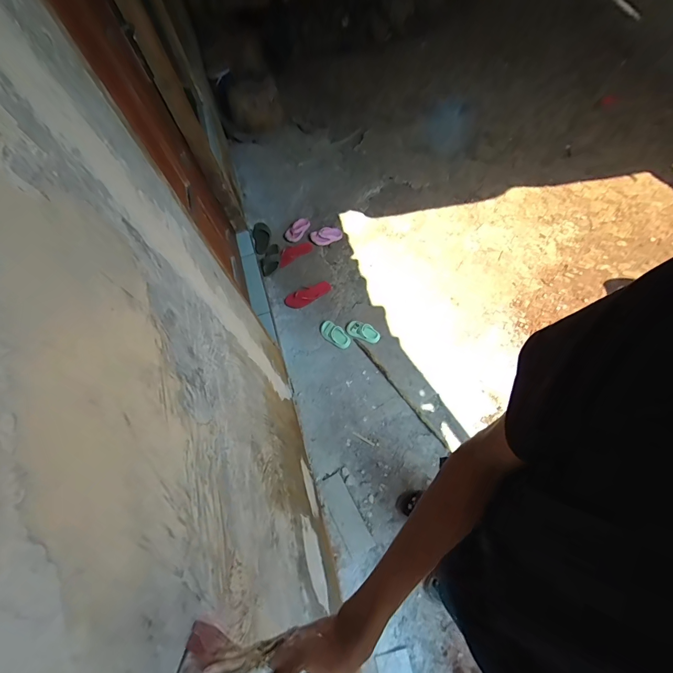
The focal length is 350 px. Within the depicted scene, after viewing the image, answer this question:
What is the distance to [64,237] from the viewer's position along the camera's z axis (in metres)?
0.389

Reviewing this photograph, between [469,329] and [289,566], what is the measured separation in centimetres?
132.3

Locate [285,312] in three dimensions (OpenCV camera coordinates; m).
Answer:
(-0.265, -0.124, 1.833)

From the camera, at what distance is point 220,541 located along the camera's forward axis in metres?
0.521

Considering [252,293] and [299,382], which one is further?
[252,293]

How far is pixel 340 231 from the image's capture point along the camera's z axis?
206.5 centimetres

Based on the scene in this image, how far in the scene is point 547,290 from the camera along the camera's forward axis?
71.03 inches

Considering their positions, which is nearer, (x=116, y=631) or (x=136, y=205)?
(x=116, y=631)

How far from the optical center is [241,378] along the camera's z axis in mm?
891

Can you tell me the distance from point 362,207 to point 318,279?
1.993 feet

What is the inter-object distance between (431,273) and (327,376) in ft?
2.704

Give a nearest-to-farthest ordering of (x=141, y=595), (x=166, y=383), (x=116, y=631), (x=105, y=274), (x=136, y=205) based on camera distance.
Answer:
(x=116, y=631) → (x=141, y=595) → (x=105, y=274) → (x=166, y=383) → (x=136, y=205)

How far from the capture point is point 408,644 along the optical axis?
1.216m

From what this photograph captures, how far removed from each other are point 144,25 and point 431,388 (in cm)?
174.3

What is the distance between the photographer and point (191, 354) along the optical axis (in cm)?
63.4

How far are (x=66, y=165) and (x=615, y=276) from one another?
2230 millimetres

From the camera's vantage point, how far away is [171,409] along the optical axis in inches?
19.73

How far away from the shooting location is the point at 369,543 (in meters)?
1.357

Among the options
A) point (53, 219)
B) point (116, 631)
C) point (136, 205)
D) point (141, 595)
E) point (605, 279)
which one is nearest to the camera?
point (116, 631)

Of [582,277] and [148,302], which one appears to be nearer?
[148,302]

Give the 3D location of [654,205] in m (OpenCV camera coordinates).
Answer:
(1.788, -0.734, 1.986)

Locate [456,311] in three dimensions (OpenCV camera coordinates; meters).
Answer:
(0.612, -0.127, 1.800)

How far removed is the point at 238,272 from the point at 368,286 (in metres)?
0.686
